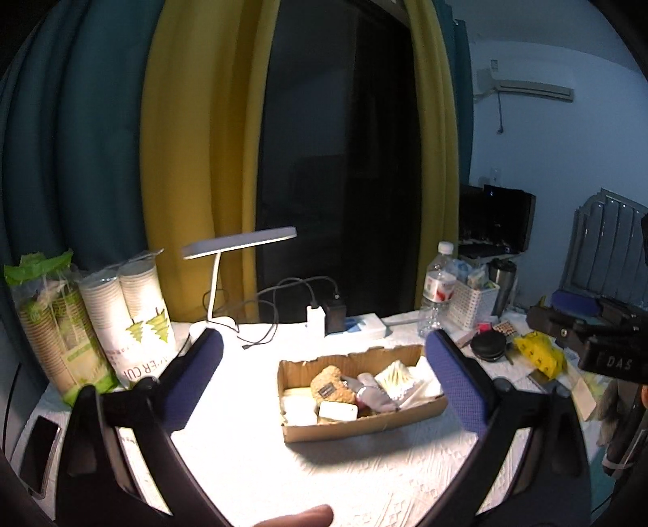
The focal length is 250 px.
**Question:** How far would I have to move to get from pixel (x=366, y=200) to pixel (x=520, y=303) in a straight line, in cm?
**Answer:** Around 183.8cm.

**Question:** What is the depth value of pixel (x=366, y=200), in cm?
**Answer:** Around 97.3cm.

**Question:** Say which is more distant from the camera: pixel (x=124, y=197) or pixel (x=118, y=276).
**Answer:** Pixel (x=124, y=197).

